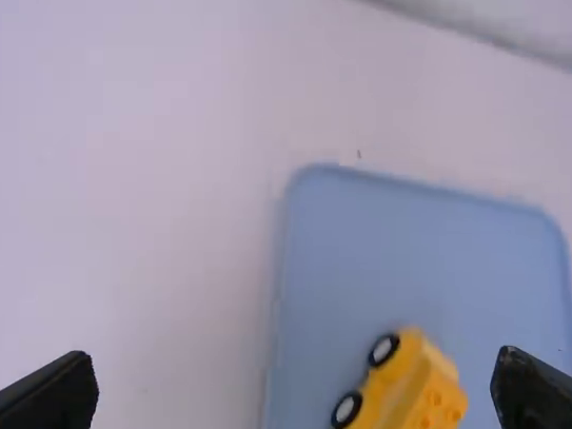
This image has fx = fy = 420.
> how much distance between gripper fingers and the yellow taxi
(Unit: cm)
Roughly 20.2 cm
